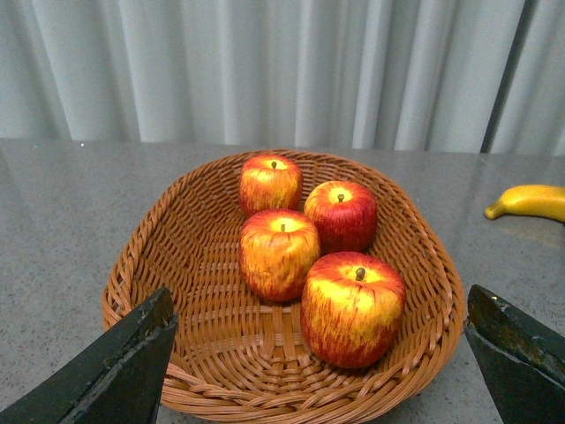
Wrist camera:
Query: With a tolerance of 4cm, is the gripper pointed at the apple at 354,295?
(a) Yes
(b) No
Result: (b)
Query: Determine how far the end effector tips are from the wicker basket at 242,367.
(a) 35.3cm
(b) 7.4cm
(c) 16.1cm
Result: (c)
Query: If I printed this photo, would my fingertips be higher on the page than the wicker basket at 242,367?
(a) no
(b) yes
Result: (b)
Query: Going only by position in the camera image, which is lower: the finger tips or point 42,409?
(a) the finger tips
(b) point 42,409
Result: (b)
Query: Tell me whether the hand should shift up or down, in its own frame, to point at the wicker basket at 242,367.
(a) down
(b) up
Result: (a)
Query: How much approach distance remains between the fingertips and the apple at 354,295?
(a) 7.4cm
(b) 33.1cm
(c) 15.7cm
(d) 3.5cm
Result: (a)
